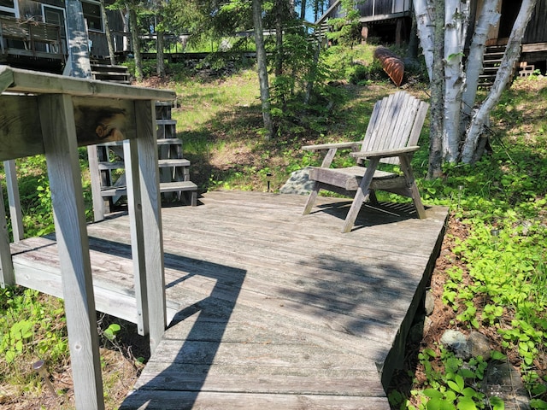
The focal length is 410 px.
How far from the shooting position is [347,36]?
15.4 metres

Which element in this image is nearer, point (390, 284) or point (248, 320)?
point (248, 320)

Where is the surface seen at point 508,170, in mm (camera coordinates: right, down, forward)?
(2943, -433, 5160)

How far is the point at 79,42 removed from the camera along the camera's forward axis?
16.9 feet

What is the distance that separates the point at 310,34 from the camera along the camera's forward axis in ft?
26.5

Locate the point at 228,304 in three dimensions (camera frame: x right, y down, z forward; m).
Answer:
(-0.25, 0.55, 2.29)

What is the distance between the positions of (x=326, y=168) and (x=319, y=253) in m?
1.12

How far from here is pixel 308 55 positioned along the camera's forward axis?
7410 millimetres

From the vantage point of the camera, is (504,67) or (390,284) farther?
(504,67)

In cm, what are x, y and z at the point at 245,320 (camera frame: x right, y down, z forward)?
(-14, 60, 213)

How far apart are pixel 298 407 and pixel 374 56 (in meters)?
12.5

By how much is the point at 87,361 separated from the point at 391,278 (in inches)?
72.8

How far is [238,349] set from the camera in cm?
189

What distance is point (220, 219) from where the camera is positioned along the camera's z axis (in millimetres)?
4039

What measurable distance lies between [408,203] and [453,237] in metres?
0.77

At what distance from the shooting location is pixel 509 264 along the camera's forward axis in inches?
122

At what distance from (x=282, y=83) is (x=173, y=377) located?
632 cm

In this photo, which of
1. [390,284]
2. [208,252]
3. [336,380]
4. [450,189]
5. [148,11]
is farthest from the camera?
[148,11]

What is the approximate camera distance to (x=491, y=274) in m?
3.00

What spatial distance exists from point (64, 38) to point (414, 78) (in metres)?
11.6

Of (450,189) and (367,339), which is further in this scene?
(450,189)

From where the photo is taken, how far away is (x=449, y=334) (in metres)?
2.67

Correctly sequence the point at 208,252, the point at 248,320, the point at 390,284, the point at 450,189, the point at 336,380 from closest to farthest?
the point at 336,380
the point at 248,320
the point at 390,284
the point at 208,252
the point at 450,189
